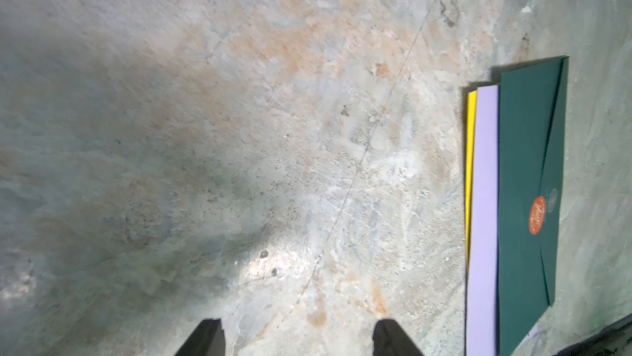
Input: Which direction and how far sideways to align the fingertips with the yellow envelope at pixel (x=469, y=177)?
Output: Measured left/right from the fingertips, the yellow envelope at pixel (x=469, y=177) sits 11.6cm right.
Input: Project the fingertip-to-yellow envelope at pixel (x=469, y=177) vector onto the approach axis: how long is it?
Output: Along where the gripper points, the separation between its tips and the yellow envelope at pixel (x=469, y=177) is 10.5cm.
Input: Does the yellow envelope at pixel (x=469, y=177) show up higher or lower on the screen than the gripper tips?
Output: The yellow envelope at pixel (x=469, y=177) is higher in the photo.
